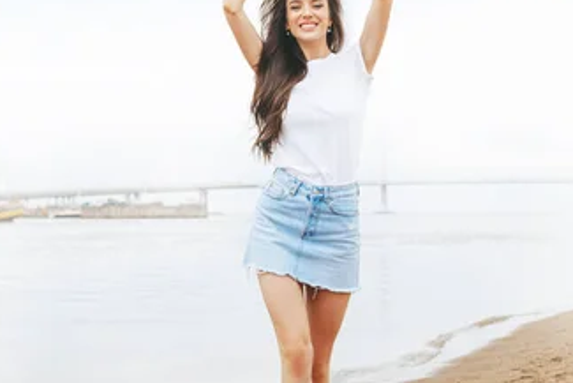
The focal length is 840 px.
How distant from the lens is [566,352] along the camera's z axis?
5.93m

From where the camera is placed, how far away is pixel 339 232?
2.78 meters

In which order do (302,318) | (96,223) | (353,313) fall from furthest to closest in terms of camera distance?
(96,223), (353,313), (302,318)

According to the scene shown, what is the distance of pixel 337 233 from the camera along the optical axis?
2.78 meters

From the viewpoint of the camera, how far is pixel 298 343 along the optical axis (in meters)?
2.70

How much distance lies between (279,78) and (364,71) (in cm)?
30

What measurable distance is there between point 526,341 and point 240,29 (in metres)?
4.78

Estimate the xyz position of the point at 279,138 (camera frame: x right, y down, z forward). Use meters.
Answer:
(-0.02, -0.18, 2.78)

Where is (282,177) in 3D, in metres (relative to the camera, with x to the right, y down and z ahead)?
(-0.01, -0.05, 2.77)

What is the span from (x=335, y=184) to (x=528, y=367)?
130 inches

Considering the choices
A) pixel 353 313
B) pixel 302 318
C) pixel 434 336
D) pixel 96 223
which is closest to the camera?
pixel 302 318

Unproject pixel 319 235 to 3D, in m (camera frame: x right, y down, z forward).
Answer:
(0.11, 0.14, 2.75)

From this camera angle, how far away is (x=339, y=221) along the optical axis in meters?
2.77

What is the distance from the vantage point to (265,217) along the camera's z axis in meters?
2.76

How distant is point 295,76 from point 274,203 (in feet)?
1.41

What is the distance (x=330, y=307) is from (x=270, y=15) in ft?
3.40

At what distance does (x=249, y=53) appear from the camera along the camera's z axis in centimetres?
293

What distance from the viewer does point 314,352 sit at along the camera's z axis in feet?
9.71

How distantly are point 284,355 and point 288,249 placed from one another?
0.35 meters

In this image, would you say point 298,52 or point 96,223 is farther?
point 96,223

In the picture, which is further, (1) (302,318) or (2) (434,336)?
(2) (434,336)

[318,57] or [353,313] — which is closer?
[318,57]

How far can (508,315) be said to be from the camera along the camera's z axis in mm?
8985
